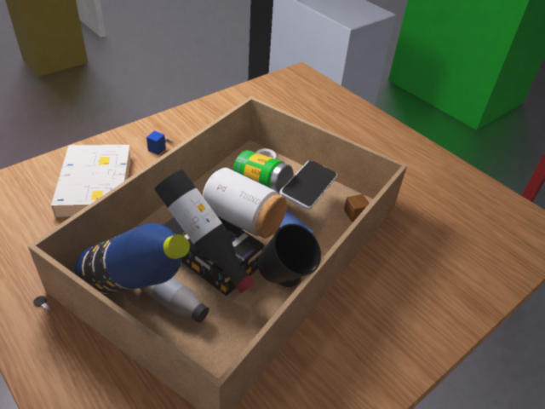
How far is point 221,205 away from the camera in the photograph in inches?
36.44

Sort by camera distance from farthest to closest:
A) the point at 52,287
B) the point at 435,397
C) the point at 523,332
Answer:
1. the point at 523,332
2. the point at 435,397
3. the point at 52,287

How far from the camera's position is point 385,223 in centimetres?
109.2

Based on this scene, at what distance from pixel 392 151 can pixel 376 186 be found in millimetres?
205

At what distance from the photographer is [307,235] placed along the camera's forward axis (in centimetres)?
86.3

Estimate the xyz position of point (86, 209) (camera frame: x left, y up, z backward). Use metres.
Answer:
(0.326, -0.008, -0.898)

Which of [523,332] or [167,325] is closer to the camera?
[167,325]

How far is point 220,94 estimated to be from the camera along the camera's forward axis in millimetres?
1424

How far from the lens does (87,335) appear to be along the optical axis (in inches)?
33.60

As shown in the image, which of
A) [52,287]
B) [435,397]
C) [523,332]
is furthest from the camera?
[523,332]

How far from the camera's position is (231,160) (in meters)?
1.209

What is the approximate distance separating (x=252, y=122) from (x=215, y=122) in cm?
14.1

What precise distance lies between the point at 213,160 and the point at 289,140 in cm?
18.2

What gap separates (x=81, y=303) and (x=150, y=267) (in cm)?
21.0

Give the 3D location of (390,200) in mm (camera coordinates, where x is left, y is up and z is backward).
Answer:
(-244, 8, -1063)

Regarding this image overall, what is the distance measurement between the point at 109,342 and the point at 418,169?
0.794m

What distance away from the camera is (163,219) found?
105.5cm

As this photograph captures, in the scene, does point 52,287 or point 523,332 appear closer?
point 52,287

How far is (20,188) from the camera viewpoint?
1.098 meters

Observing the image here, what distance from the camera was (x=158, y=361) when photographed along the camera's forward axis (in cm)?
76.1

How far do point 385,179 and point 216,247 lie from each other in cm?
42.5

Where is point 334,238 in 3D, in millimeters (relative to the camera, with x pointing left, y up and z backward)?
(-126, -69, -1047)
